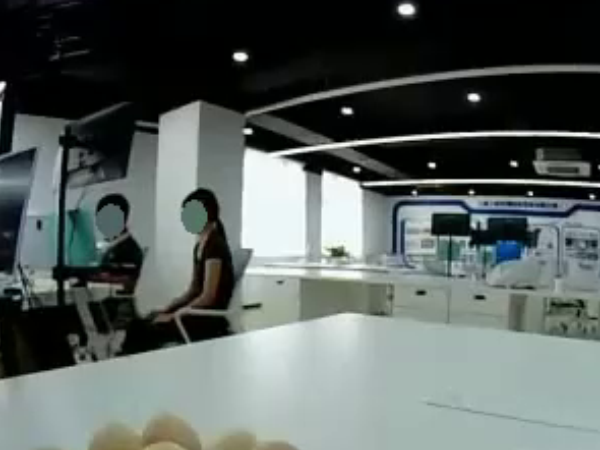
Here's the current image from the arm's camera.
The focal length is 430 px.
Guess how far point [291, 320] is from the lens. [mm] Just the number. 3374
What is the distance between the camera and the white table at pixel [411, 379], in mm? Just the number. 556
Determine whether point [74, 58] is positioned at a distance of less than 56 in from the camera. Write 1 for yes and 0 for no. 1
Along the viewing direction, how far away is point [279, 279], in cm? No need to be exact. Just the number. 353
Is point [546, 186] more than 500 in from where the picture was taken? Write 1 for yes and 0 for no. 0
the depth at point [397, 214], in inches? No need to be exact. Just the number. 257
